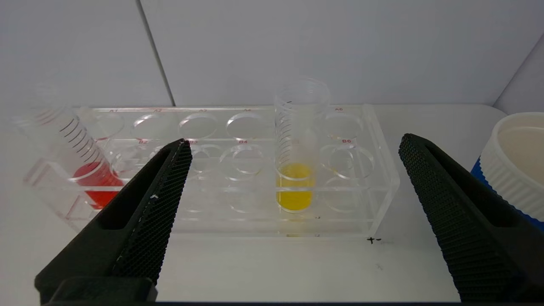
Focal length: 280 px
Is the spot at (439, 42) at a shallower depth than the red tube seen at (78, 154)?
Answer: No.
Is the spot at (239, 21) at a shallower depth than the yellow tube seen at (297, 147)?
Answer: No.
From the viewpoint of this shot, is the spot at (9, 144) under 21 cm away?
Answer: No.
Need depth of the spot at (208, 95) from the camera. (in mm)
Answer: Approx. 336 mm.
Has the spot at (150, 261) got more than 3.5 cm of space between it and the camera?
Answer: Yes.
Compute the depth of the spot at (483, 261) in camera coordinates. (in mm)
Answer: Approx. 73 mm.
